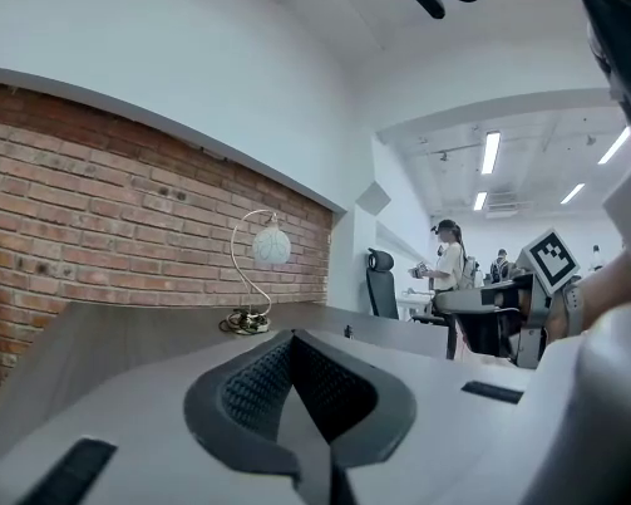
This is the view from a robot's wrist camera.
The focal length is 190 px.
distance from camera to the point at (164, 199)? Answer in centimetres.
Close to 58.0 centimetres.
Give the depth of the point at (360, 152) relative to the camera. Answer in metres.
Its depth is about 1.385 metres.
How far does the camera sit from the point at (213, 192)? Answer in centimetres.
Roughly 74.7 centimetres from the viewpoint.
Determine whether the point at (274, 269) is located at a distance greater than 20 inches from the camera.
Yes.
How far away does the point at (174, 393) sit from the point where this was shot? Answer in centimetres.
21.7 centimetres, roughly.
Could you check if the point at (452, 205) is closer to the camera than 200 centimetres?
No.
